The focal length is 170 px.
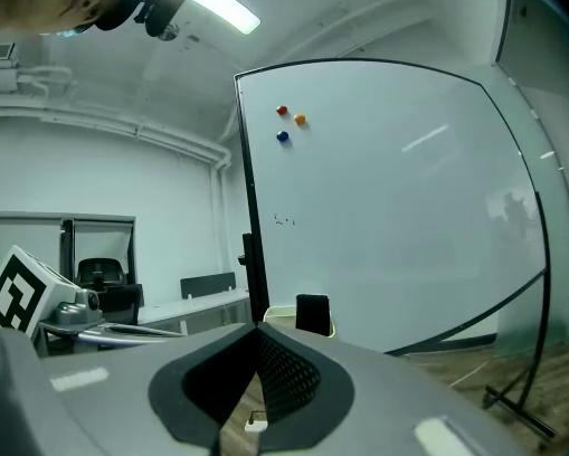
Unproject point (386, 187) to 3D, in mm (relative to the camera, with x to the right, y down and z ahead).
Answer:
(238, -97, 373)

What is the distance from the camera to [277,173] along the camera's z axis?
0.394 m

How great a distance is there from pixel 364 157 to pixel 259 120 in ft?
0.953

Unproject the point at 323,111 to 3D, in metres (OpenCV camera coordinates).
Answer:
(0.114, -0.319, 0.422)

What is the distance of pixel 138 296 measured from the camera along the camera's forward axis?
33.31 inches

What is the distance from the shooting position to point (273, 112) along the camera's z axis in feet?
1.417

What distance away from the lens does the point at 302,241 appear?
361 millimetres

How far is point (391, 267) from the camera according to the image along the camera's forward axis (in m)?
0.340

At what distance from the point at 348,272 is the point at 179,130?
8.168 ft

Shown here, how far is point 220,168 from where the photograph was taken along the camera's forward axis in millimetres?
2678

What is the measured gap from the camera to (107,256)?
1.300 meters

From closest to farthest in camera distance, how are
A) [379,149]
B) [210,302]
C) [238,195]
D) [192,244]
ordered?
[379,149] → [210,302] → [192,244] → [238,195]

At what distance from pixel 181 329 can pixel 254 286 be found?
1.350 metres

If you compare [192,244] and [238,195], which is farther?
[238,195]

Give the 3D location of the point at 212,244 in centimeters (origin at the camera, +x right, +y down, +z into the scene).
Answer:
(-105.2, 23.1, 233.2)

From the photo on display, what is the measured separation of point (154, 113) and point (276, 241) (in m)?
2.742

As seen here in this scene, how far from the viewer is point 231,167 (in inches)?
104.30

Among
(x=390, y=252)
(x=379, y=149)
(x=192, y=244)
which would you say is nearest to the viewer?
(x=390, y=252)

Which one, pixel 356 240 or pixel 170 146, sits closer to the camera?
pixel 356 240

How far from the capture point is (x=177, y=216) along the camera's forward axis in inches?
77.81

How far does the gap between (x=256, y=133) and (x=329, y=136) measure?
0.187 m

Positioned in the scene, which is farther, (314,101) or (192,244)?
(192,244)

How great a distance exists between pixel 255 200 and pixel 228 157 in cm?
248.5
